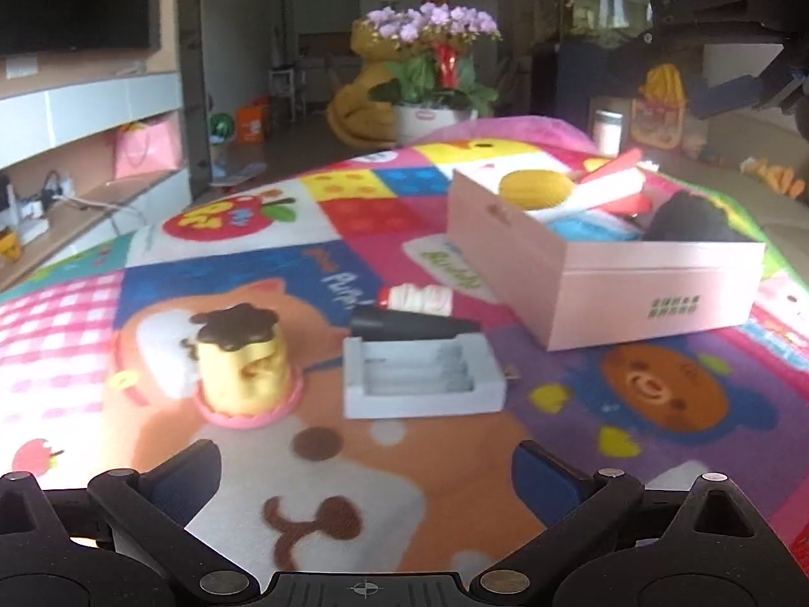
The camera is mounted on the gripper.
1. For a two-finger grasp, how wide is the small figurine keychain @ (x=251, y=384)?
4.3 cm.
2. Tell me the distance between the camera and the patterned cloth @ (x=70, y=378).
24.4 cm.
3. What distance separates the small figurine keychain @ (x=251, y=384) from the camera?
21.4 cm.
